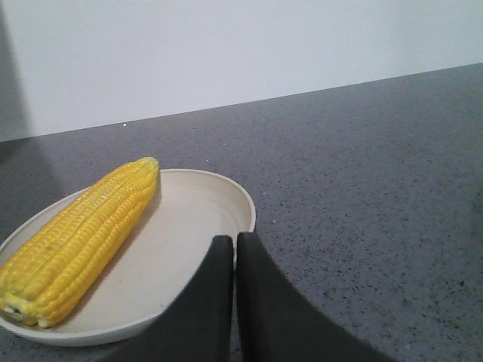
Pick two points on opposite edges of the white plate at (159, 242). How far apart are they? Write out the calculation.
Actual size ≈ 17.3 cm
Opposite edges: (49, 343), (230, 179)
Size in pixels = sqrt((230 - 49)^2 + (343 - 179)^2) = 244 px
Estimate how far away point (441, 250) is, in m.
0.234
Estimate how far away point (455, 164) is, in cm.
32.7
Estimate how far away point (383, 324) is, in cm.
19.1
